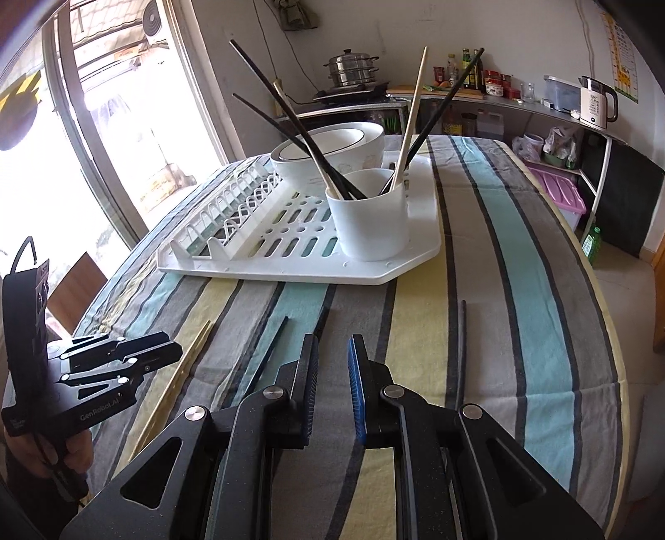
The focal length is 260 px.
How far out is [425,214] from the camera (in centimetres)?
24.3

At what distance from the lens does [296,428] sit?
0.216 feet

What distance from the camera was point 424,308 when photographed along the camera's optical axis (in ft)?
0.617

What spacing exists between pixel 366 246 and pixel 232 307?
139 millimetres

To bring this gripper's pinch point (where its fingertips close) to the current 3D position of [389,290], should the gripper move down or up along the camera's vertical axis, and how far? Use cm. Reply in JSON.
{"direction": "up", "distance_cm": 2.6}

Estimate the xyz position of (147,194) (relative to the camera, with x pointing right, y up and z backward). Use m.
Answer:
(-2.569, 1.183, -2.776)

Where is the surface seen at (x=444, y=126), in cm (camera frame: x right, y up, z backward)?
(62.5, 84.0, -112.8)

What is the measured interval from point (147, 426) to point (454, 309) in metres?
0.279

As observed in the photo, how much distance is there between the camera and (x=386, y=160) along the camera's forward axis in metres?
0.376

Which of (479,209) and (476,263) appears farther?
(479,209)

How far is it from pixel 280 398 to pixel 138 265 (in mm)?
445

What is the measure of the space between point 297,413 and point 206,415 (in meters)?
0.029

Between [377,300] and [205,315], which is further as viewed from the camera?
[205,315]

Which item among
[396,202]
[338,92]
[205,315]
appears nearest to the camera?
[396,202]

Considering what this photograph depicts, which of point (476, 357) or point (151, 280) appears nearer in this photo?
point (476, 357)

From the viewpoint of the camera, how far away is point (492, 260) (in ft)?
0.665

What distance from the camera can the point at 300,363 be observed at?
9.6cm

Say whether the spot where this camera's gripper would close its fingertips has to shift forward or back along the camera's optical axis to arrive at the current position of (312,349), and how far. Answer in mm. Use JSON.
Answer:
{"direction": "back", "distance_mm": 23}

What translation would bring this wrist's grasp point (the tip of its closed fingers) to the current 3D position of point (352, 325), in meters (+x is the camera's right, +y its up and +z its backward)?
(0.015, 0.000, -0.064)

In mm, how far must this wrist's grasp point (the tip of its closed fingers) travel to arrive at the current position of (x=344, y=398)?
50

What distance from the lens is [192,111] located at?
0.976 m

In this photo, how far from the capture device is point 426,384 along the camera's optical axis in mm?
148

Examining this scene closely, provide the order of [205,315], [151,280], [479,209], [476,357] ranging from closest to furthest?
[476,357]
[205,315]
[479,209]
[151,280]

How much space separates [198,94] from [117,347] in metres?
1.278

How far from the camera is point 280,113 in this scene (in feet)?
3.852

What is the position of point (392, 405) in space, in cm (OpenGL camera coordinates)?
(1.9, -3.9, -7.1)

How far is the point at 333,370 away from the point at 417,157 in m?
0.337
